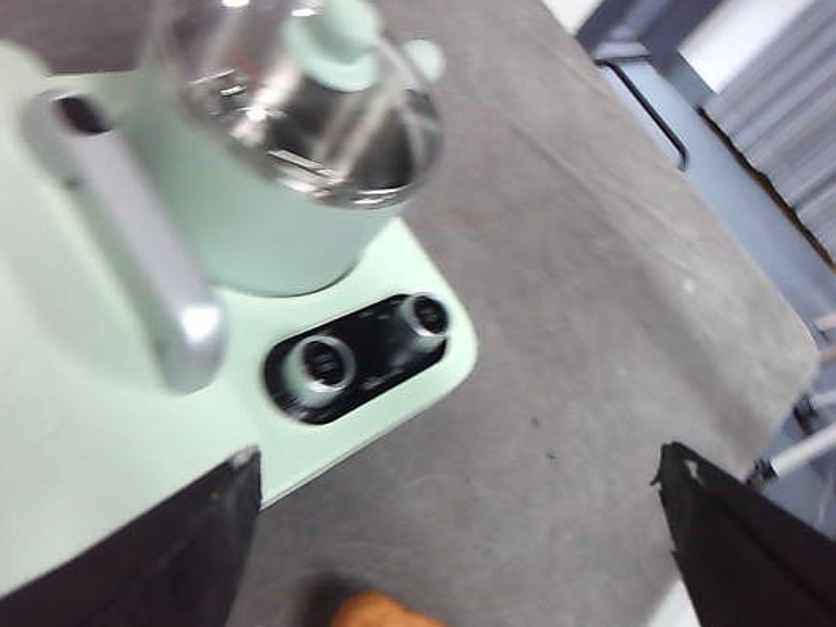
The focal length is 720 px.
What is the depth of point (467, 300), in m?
0.572
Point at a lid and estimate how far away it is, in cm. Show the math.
Position in the image: (284, 64)
Endpoints: (154, 16), (438, 142)
Apparent size = √((438 − 154)² + (142 − 16)²) = 311 px
Physical size ≈ 15.5 cm
Depth = focal length × physical size ÷ apparent size = 720 × 15.5 ÷ 311 = 35.9 cm
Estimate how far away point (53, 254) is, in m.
0.305
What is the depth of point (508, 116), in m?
0.769
